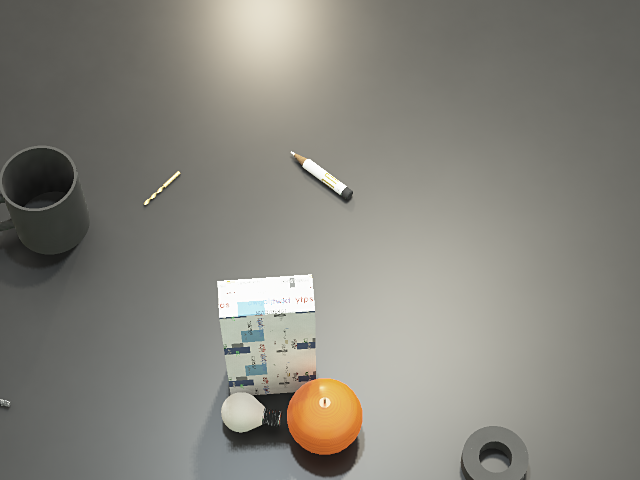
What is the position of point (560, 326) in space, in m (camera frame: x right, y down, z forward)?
(0.246, 0.089, 1.408)

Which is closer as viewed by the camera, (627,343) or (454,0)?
(627,343)

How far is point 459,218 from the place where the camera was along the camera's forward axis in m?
1.472

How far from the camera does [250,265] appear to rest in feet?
4.739

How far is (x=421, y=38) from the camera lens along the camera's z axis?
159.2 centimetres

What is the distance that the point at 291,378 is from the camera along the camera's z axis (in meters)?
1.342

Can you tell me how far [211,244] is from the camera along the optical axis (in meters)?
1.457

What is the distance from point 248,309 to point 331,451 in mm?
181

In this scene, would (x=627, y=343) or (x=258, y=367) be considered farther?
(x=627, y=343)

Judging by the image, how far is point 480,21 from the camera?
63.17 inches

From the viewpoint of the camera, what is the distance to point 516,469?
131.2 cm

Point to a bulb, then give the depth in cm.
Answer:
(247, 413), 132.3 cm

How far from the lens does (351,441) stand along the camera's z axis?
131.2 centimetres

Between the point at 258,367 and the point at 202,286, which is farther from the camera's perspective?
the point at 202,286

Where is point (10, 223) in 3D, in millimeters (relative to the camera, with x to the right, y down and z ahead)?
(-324, -17, 1441)

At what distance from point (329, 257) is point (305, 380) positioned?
0.157 metres

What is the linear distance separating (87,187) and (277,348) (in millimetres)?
340

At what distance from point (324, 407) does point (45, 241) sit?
35.5 cm
